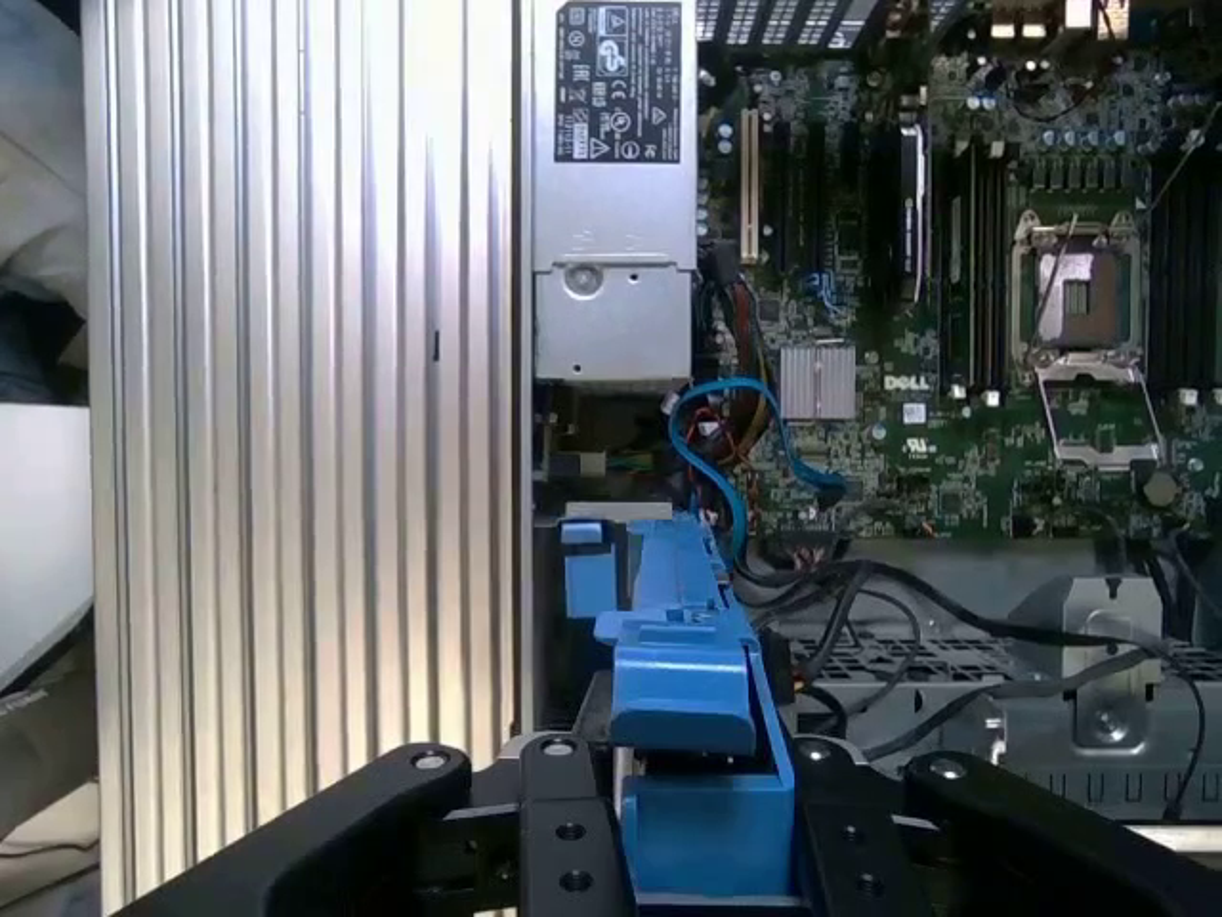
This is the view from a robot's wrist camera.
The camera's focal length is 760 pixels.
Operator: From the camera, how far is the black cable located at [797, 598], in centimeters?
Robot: 45.4 centimetres
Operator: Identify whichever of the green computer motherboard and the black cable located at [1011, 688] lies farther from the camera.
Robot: the green computer motherboard
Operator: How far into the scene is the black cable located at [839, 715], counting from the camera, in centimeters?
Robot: 37.1 centimetres
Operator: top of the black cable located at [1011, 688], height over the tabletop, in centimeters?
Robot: 13.3 centimetres
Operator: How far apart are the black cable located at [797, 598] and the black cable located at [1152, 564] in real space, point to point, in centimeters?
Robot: 21.4 centimetres
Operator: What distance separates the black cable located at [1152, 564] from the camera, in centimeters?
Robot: 44.9 centimetres
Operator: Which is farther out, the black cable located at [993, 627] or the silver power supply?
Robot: the black cable
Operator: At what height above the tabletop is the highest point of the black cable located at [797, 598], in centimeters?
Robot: 2.1 centimetres
